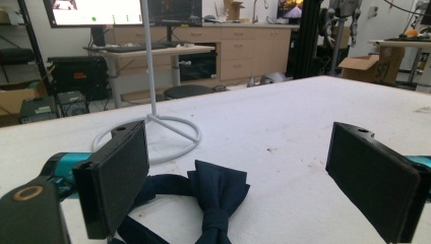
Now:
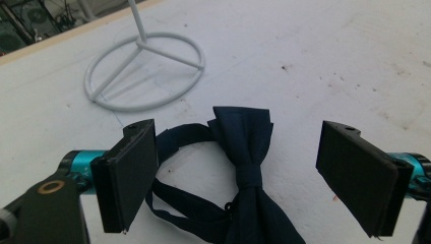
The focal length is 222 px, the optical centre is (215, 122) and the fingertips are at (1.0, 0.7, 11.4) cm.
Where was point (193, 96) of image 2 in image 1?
[183, 161]
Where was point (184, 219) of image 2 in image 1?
out of view
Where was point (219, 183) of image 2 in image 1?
[185, 233]
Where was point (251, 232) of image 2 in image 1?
out of view
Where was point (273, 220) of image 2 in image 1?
out of view
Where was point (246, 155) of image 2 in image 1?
[215, 200]
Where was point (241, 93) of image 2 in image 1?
[227, 163]
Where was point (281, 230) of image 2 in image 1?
out of view
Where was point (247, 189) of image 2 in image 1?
[210, 230]
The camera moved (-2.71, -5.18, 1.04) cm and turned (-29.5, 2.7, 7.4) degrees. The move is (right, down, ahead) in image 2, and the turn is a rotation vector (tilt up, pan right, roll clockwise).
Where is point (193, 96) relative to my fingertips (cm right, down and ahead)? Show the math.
Match in image 1: (183, 161)
Lens distortion: small
Corrected for the turn = (183, 161) rotated by (29.5, -2.7, -7.4) degrees = (168, 48)
Parallax in y = 48 - 96 = -48 px
Pixels from centre = 48 - 122 = -74 px
Depth = (focal length · move down - pixels from centre · move ahead) / parallax = (222 · (-5.18) - (-74) · 1.04) / (-48) = (-1149.96 - (-76.96)) / (-48) = -1073 / (-48) = 22.4 cm
Right of the camera = (x - centre x) · depth / focal length = (193 - 215) · 22.4 / 222 = -2.2 cm
Down from the camera = (y - centre y) · depth / focal length = (96 - 122) · 22.4 / 222 = -2.6 cm
From the fingertips = (right, down, depth) - fingertips = (-2.2, -2.6, 22.4) - (1.0, 0.7, 11.4) = (-3.2, -3.3, 11.0) cm
Between the fingers? no
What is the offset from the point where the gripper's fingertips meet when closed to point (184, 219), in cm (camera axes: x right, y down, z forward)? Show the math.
Match in image 1: out of view, so can't triangulate
Depth by eye ≈ 14.6 cm
Right of the camera = (x - centre x) · depth / focal length = (184 - 215) · 14.6 / 222 = -2.0 cm
Down from the camera = (y - centre y) · depth / focal length = (219 - 122) · 14.6 / 222 = 6.4 cm
From the fingertips = (right, down, depth) - fingertips = (-2.0, 6.4, 14.6) - (1.0, 0.7, 11.4) = (-3.0, 5.7, 3.2) cm
Between the fingers? no
